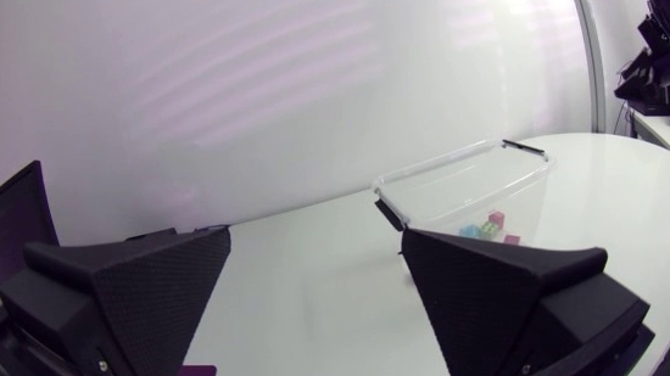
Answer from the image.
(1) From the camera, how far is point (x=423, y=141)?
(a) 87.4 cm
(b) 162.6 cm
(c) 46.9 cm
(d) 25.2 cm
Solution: (a) 87.4 cm
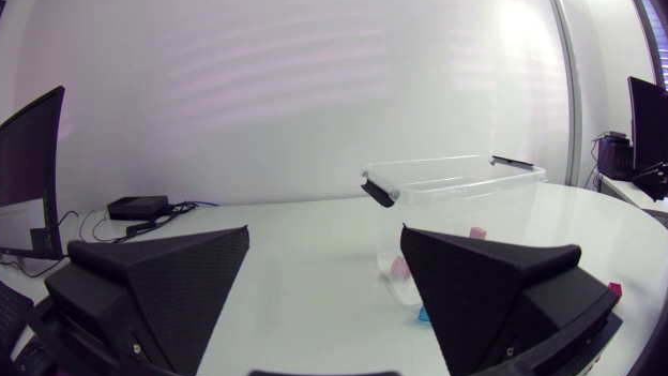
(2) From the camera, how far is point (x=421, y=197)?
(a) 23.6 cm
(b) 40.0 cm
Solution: (a) 23.6 cm
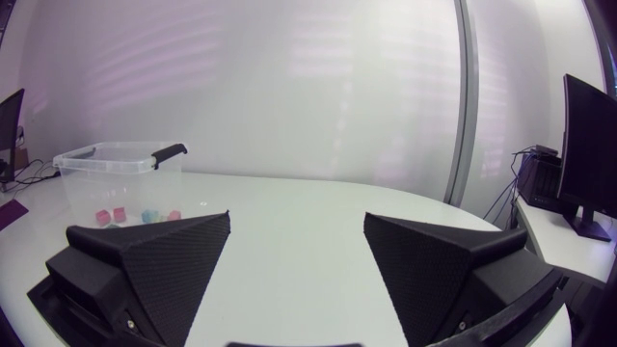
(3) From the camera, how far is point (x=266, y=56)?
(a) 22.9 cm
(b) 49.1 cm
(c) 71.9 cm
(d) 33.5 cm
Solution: (c) 71.9 cm
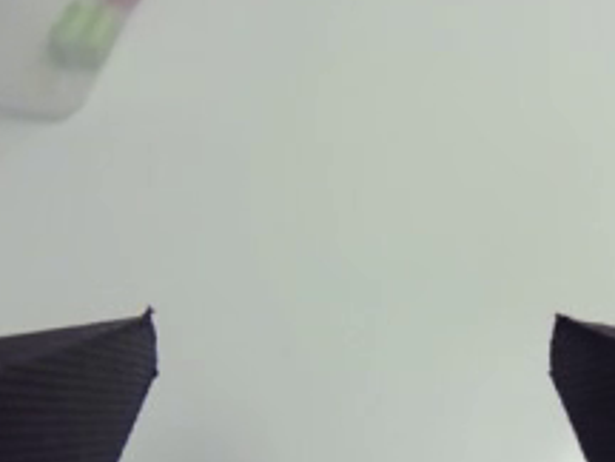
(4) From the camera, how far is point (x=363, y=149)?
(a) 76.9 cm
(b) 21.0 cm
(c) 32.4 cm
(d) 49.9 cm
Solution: (c) 32.4 cm
